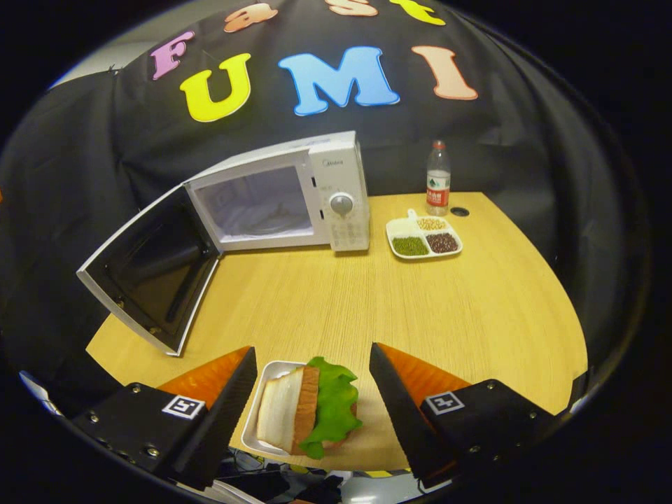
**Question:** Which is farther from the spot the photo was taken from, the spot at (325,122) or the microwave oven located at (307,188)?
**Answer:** The spot at (325,122).

